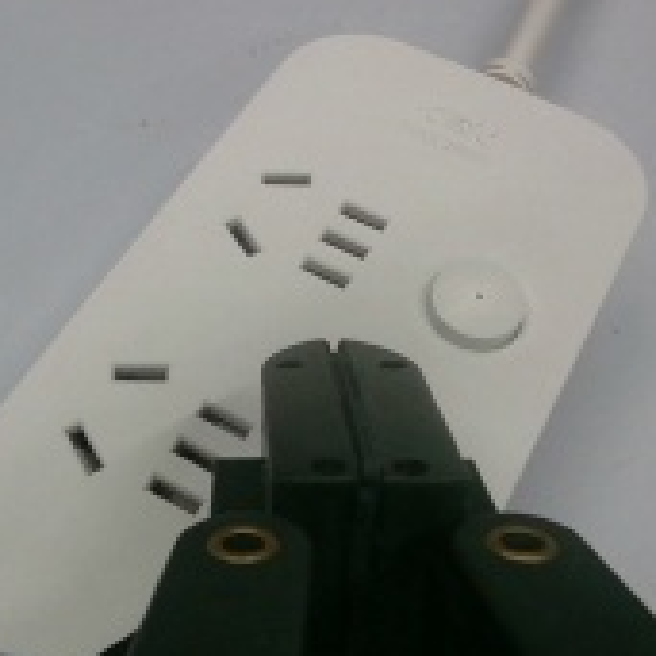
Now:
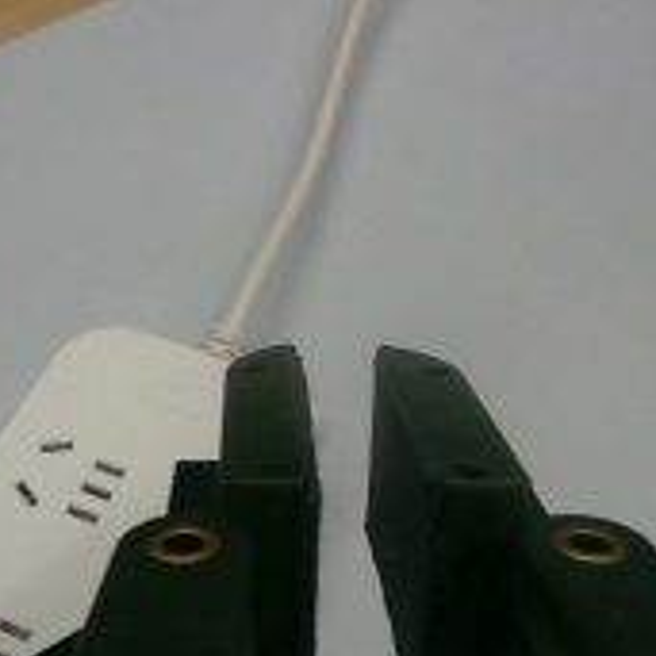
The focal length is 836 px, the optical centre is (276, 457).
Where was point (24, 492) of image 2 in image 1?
[240, 236]
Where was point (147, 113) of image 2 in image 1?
out of view
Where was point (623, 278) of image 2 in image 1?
out of view
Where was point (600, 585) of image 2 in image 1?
on the gripper
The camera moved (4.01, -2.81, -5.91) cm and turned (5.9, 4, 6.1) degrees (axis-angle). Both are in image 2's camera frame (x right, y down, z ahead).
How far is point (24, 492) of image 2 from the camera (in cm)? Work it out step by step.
Match in image 1: (240, 236)
Lens distortion: small
With the camera's turn undone = (240, 236) rotated by (-5.9, -4, -6.1) degrees = (164, 333)
Disparity in y = 333 - 492 = -159 px
Pixels from centre = 333 - 457 = -124 px
Depth = (focal length * move down - pixels from centre * move ahead) / disparity = (836 * (-2.81) - (-124) * (-5.91)) / (-159) = (-2349.16 - 732.84) / (-159) = -3082 / (-159) = 19.4 cm
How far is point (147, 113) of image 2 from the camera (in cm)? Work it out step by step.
Match in image 1: out of view, so can't triangulate
Estimated depth ≈ 31.3 cm
